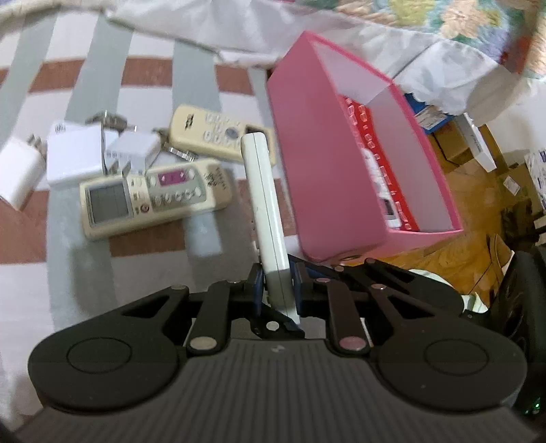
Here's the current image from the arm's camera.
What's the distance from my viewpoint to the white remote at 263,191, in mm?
146 millimetres
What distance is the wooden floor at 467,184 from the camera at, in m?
0.729 metres
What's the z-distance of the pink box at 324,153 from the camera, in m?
0.249 metres
